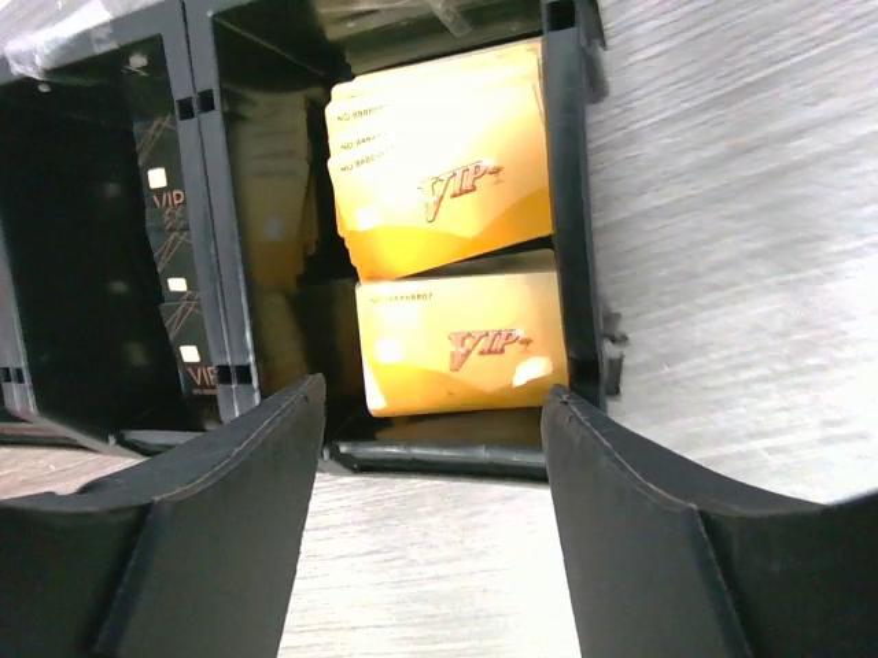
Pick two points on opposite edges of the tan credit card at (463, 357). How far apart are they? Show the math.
Physical size ~ 5.4 cm
Edge pixels: (454, 274), (470, 409)
Size in pixels = sqrt((470 - 454)**2 + (409 - 274)**2) = 136 px
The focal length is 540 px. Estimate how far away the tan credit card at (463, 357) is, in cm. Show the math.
Depth = focal length * physical size / size in pixels = 540 * 5.4 / 136 = 21.4 cm
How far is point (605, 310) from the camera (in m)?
0.216
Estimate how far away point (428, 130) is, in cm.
20.2
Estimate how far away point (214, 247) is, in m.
0.179
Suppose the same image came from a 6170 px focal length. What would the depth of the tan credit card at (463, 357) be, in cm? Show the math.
Depth = focal length * physical size / size in pixels = 6170 * 5.4 / 136 = 245.0 cm
